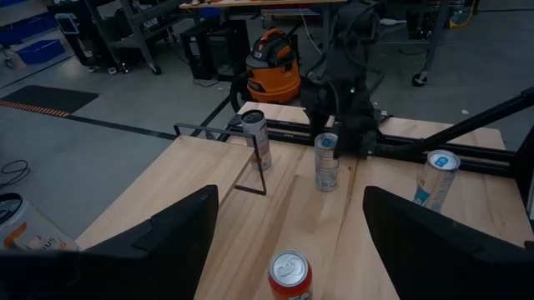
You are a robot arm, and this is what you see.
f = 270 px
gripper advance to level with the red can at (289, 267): 207 mm
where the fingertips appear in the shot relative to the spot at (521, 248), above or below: above
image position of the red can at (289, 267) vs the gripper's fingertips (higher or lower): lower
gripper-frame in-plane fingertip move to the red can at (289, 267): right: 19 mm, then down: 229 mm
